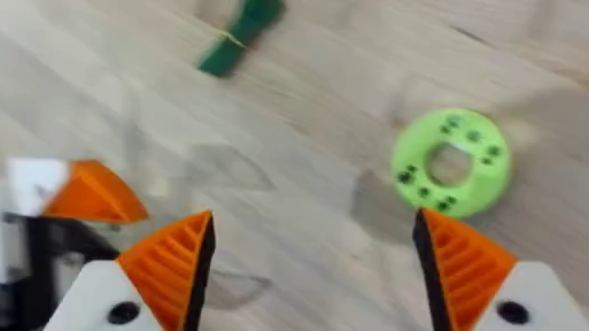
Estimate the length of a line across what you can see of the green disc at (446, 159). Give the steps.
Actual span ≈ 8.9 cm
Opposite edges: (395, 146), (510, 176)
Apparent span = √((510 − 395)² + (176 − 146)²) = 119 px
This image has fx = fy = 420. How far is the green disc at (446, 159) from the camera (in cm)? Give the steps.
Distance = focal length × actual span / apparent span = 420 × 8.9 / 119 = 31.4 cm
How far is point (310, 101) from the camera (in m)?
0.390
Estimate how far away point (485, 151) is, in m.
0.319
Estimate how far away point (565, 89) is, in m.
0.311
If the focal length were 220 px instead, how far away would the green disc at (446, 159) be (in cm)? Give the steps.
Distance = focal length × actual span / apparent span = 220 × 8.9 / 119 = 16.5 cm
